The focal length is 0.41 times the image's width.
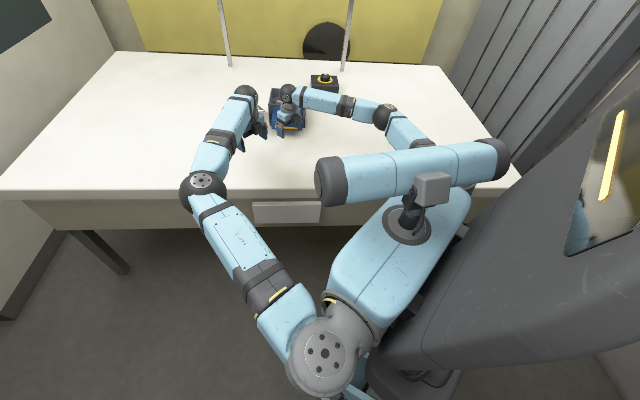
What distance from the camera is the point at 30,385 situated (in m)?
1.326

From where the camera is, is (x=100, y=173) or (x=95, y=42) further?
(x=95, y=42)

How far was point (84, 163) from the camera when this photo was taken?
1129 millimetres

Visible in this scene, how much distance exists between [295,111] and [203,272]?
1.211 m

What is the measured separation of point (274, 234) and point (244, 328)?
642mm

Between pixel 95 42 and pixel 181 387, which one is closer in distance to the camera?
pixel 181 387

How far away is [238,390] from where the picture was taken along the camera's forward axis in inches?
54.17

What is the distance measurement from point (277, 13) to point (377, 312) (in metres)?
2.556

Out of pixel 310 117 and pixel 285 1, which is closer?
pixel 310 117

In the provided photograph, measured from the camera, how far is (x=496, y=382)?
1.486m

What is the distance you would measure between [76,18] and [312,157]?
2116mm

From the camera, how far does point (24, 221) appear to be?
154.8 cm

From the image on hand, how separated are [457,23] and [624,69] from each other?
1433mm

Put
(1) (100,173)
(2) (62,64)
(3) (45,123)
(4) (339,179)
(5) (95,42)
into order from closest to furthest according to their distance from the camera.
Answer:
1. (4) (339,179)
2. (1) (100,173)
3. (3) (45,123)
4. (2) (62,64)
5. (5) (95,42)

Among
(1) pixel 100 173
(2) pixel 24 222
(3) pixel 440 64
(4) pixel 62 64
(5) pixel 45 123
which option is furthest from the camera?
(3) pixel 440 64

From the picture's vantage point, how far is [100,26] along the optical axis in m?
2.182

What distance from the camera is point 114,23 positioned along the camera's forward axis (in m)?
2.314

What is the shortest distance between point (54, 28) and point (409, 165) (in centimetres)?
248.6

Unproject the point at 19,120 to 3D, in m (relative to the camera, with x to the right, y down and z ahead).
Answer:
(-1.670, -0.442, 1.523)

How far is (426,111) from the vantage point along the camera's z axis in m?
1.588

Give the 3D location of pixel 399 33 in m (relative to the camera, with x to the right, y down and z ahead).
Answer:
(0.714, -1.496, 2.463)

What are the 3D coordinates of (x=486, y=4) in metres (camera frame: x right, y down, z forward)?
(1.363, -1.600, 2.244)

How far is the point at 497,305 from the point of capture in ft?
0.889
